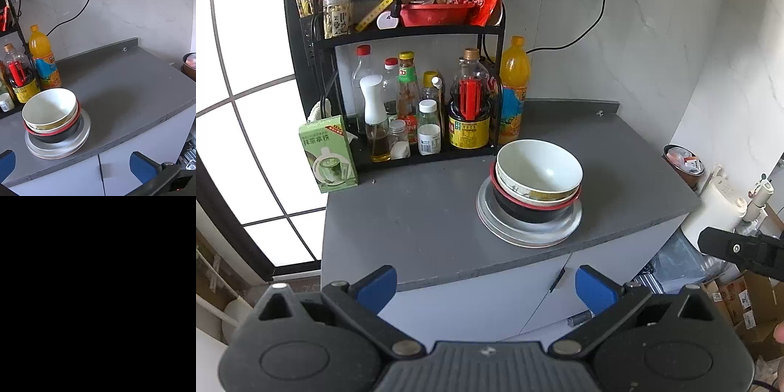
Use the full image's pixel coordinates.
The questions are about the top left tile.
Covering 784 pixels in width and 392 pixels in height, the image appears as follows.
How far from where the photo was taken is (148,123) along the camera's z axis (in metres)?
0.54

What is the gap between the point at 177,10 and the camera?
0.98 m

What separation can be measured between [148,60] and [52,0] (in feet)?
1.70

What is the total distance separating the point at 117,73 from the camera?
77.8 cm

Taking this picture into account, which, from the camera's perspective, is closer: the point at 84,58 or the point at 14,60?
the point at 14,60

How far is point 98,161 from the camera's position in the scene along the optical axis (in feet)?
1.81

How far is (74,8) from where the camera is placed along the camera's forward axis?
734mm

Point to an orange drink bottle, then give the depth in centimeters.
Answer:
[44,61], 62.8 centimeters

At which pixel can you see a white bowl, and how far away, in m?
(48, 106), 0.520 m

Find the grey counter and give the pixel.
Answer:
(134, 94)

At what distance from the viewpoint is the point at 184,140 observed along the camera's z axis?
0.80 m

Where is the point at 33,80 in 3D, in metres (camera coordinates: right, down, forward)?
(-0.238, -0.066, 0.632)

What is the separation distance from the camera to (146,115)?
569mm

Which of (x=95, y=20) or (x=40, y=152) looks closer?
(x=40, y=152)

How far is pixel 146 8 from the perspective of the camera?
889mm

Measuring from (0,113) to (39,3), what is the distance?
0.49m

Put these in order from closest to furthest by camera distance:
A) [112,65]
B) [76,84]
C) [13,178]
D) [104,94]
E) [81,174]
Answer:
[13,178] < [81,174] < [104,94] < [76,84] < [112,65]

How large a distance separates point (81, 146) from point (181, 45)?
1089 mm

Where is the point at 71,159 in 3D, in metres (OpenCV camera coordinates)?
(-0.071, 0.174, 0.477)

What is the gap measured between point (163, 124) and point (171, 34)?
75.7cm
